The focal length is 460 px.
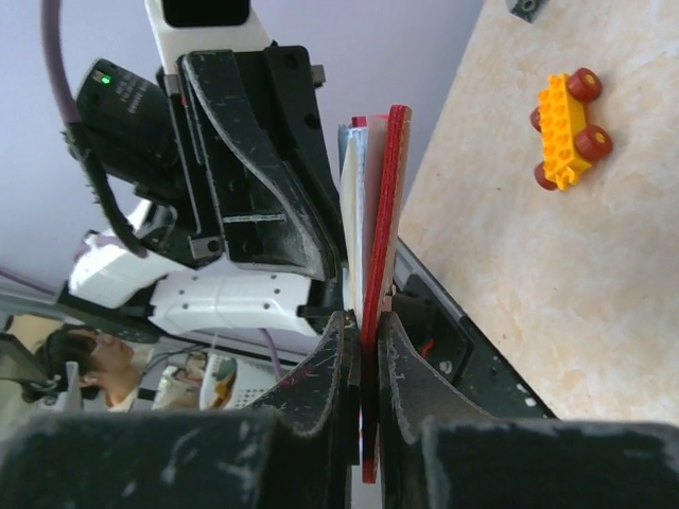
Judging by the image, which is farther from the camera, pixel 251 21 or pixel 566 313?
pixel 566 313

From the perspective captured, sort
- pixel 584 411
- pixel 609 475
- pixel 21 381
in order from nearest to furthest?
pixel 609 475 < pixel 584 411 < pixel 21 381

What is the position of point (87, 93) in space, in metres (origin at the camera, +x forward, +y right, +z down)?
(0.267, -0.139, -0.089)

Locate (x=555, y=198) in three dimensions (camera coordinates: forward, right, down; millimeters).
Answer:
(389, 191, -49)

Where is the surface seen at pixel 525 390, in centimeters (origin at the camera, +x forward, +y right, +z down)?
(36.0, 15.2, 11.1)

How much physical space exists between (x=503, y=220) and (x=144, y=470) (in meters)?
0.467

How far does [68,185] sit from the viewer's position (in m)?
0.717

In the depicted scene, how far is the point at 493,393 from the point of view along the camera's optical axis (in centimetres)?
39.7

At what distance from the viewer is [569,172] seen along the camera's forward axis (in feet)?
1.137

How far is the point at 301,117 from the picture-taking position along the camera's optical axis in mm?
209

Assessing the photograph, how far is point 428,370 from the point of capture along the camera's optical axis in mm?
93

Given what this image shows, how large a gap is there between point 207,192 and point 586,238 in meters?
0.280

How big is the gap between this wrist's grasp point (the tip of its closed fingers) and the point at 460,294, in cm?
37.3

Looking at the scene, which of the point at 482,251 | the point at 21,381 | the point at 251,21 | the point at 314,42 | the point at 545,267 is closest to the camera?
the point at 251,21

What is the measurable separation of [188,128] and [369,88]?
1.833 feet

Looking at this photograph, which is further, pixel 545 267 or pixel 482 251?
pixel 482 251

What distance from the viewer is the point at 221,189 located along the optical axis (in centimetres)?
21.8

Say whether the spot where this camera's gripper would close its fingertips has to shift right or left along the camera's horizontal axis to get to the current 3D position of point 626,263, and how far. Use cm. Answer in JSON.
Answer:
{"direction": "right", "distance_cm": 18.8}

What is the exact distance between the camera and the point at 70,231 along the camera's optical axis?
2.445 ft

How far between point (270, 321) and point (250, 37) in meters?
0.328

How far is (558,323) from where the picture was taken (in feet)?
1.134

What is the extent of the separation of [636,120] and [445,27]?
472 mm

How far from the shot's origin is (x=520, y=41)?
52.3 cm

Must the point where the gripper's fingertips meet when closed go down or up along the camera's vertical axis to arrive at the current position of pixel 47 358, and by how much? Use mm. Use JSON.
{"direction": "down", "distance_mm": 154}

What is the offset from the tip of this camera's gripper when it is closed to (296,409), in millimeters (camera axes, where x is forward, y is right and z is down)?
(-74, -17, 3)

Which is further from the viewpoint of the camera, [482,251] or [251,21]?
[482,251]

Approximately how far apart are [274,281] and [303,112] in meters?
0.311
